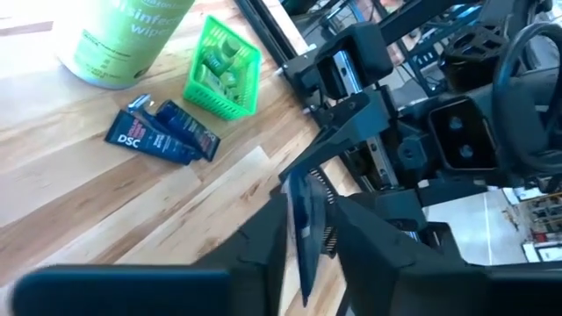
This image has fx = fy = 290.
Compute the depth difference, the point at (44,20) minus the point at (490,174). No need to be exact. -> 171 millimeters
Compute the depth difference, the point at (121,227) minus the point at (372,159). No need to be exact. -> 96 millimeters
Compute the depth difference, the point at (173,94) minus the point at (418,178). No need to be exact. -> 226 millimeters
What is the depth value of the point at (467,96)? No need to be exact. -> 169 millimeters
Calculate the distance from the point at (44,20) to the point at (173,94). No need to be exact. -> 166 millimeters
